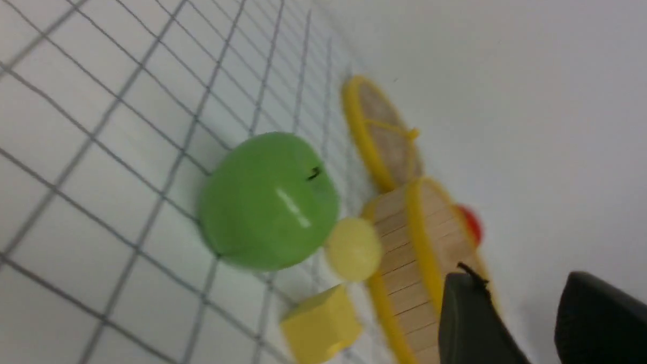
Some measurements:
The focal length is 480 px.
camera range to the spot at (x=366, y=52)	0.783m.
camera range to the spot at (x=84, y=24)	0.276m.
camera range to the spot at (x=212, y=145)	0.328m.
